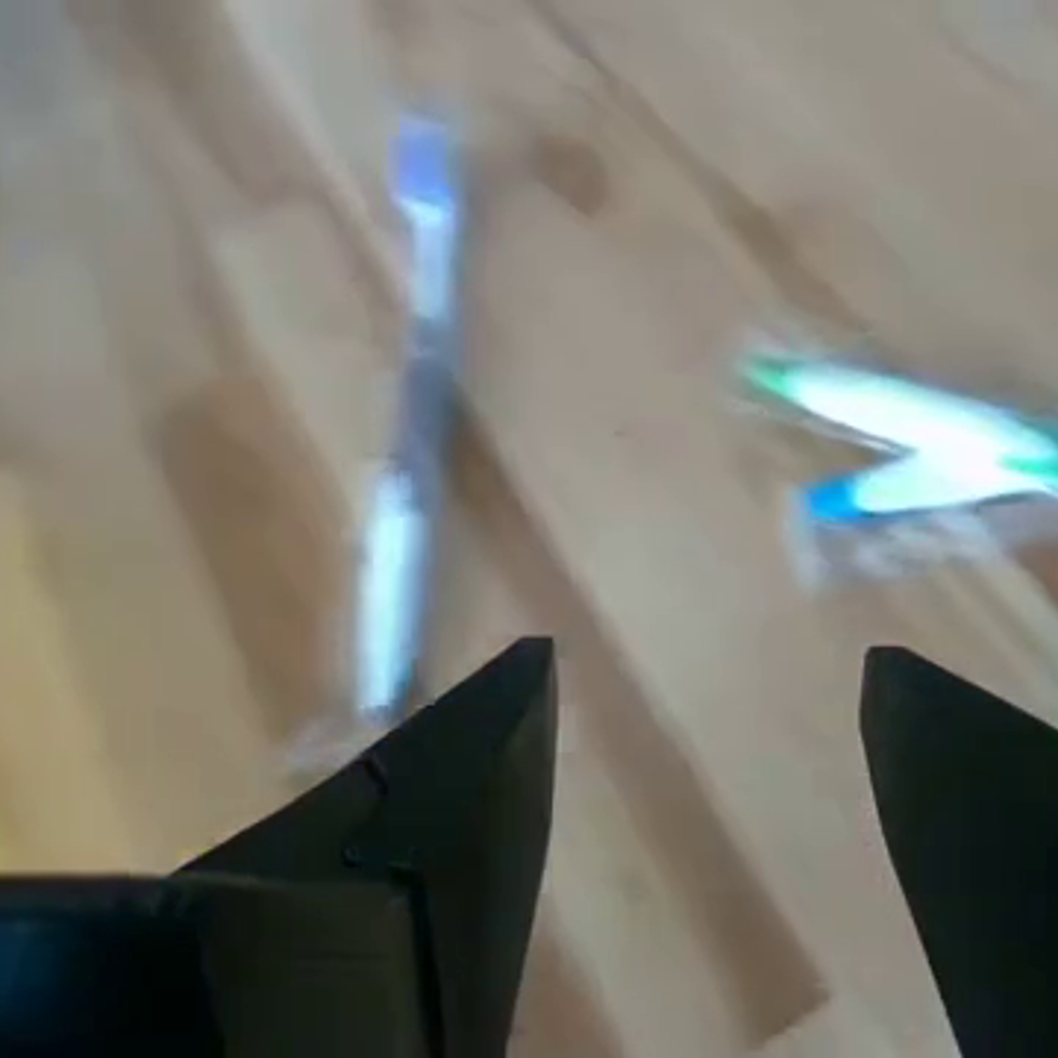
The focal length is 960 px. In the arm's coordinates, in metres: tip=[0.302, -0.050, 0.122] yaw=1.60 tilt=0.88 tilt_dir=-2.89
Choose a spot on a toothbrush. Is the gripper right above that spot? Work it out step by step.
Toothbrush: at (398, 545)
Spot straight below the gripper: (809, 864)
Error right in the picture ~ -0.097 m
Error up in the picture ~ 0.081 m
Picture right, in the arm's axes = (cos(yaw), sin(yaw)) = (cos(1.60), sin(1.60)) = (-0.029, 1.000)
Picture up, in the arm's axes = (-sin(yaw), cos(yaw)) = (-1.000, -0.029)
Move = error right * picture right + error up * picture up = -0.097 * (-0.029, 1.000) + 0.081 * (-1.000, -0.029) = (-0.078, -0.099) m
Goal = tip + move = (0.302, -0.050) + (-0.078, -0.099) = (0.224, -0.149) m
Length of the move = sqrt((-0.078)**2 + (-0.099)**2) = 0.126 m
Lined up (within 0.02 m)? 0.126 >= 0.02, so no
